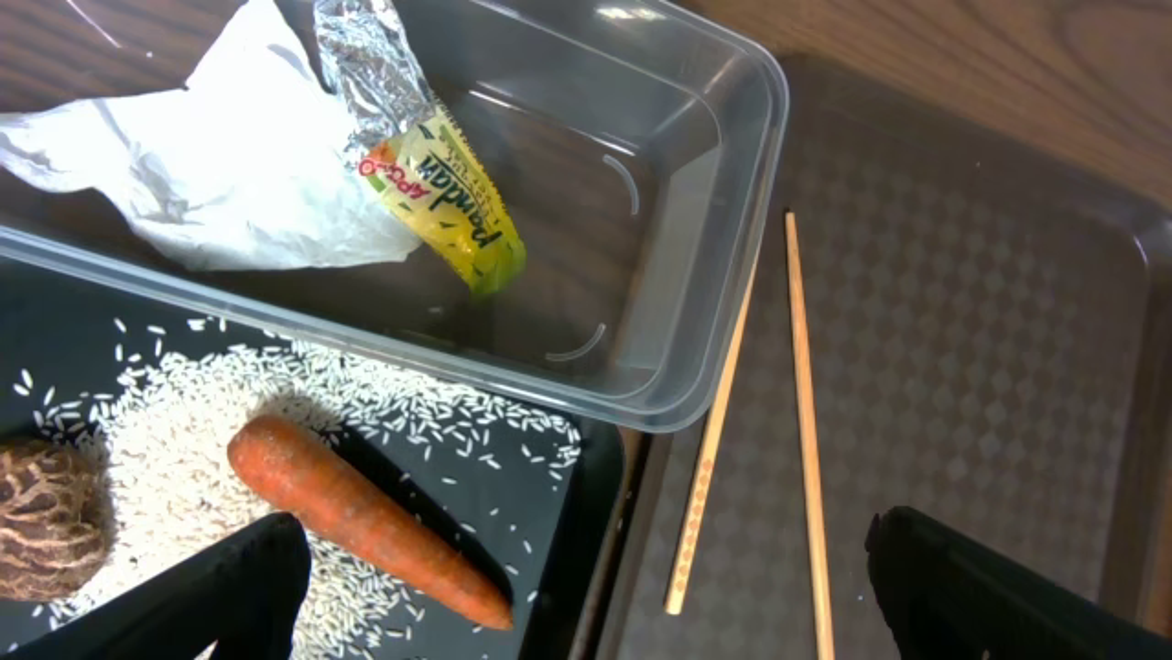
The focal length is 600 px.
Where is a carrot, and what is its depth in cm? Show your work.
Position in the image: (306, 483)
Edges: (356, 554), (394, 503)
Span in the image = √((394 - 356)² + (554 - 503)²) = 64 px
Physical span ≈ 2.3 cm
Distance = focal length · physical span / span in the image = 600 · 2.3 / 64 = 21.6 cm
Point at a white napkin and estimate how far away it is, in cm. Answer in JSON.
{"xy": [209, 156], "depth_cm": 23.2}
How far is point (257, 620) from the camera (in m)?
0.082
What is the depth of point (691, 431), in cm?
28.4
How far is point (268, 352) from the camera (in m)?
0.245
